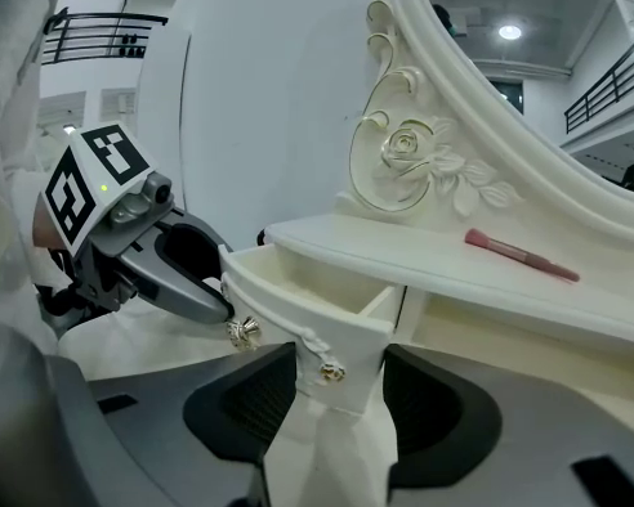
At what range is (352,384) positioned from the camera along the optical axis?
0.327 ft

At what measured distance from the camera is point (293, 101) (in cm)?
33.9

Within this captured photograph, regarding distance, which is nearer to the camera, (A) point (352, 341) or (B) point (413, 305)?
(A) point (352, 341)

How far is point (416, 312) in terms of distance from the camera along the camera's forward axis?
13.4 centimetres

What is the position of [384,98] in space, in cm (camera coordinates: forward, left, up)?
(19.7, -8.1, 19.9)

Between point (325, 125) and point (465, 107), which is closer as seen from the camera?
point (465, 107)

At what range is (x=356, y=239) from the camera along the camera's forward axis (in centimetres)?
17.8

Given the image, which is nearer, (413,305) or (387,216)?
(413,305)

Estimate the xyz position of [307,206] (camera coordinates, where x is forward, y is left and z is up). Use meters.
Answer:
(0.385, 0.020, 0.094)

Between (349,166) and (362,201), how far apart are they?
53mm

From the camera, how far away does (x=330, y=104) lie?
289 mm

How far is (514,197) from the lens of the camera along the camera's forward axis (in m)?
0.134

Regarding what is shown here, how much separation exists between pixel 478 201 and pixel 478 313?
132 mm

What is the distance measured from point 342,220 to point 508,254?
197mm

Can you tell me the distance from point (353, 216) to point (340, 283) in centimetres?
14.7

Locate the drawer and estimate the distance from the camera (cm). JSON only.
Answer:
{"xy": [307, 287], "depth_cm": 17.5}

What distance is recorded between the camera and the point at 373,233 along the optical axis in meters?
0.199

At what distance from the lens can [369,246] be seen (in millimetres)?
159
